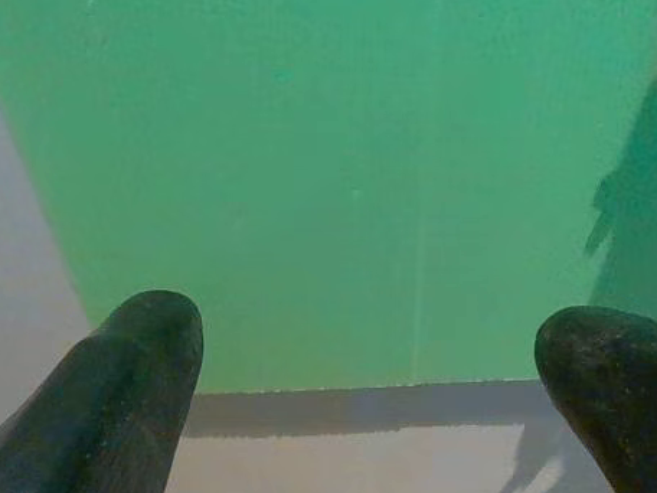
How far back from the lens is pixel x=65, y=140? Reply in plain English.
That's 26.4 cm.
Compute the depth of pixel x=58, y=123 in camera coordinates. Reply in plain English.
About 26.0 cm.
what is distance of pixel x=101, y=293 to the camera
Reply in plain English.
Roughly 31.4 cm.
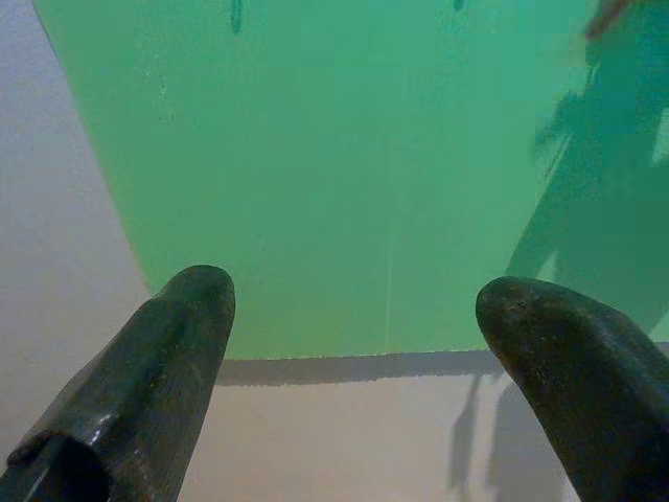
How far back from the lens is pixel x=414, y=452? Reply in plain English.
That's 46.9 cm.
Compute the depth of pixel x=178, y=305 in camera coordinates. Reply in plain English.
About 7.7 cm.
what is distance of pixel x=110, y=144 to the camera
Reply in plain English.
Roughly 25.3 cm.
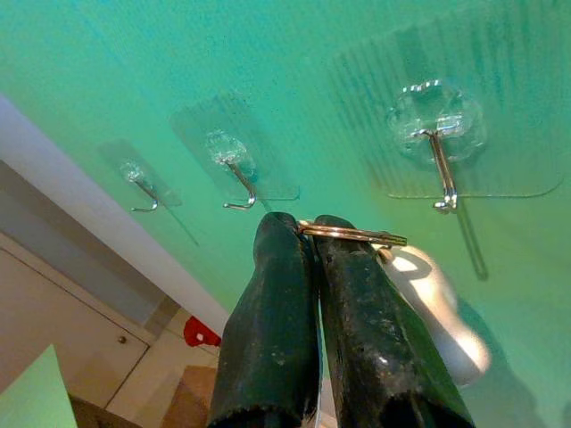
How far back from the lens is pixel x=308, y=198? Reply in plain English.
That's 17.2 cm.
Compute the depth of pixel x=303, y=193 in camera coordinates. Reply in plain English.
About 17.1 cm.
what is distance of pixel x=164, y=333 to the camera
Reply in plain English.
Roughly 101.7 cm.
